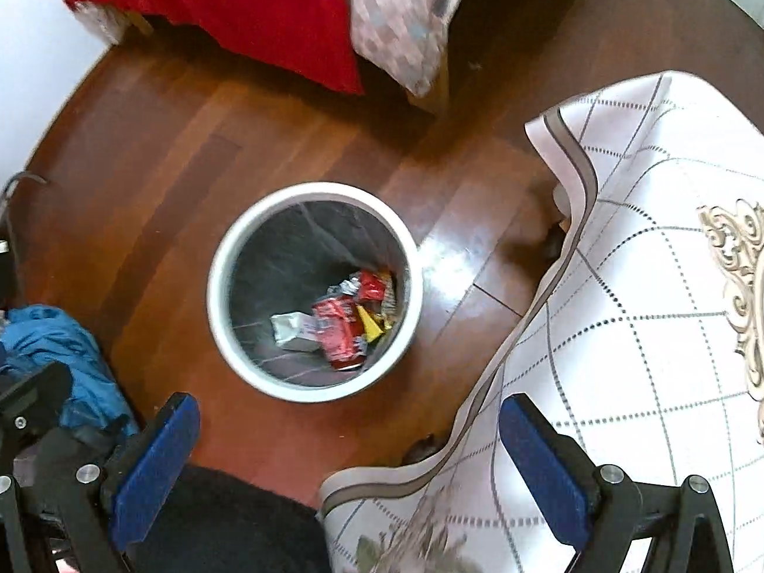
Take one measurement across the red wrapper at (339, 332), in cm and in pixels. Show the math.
Physical size ≈ 6.8 cm
Endpoints: (317, 337), (363, 328)
Size in pixels = √((363 − 317)² + (337 − 328)²) = 47 px
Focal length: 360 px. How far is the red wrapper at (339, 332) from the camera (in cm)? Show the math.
Depth = focal length × physical size / size in pixels = 360 × 6.8 / 47 = 52.1 cm
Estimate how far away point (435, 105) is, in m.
0.649
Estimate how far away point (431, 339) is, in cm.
59.6
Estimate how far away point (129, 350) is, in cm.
74.3
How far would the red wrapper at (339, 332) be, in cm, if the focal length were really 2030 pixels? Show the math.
Depth = focal length × physical size / size in pixels = 2030 × 6.8 / 47 = 293.7 cm
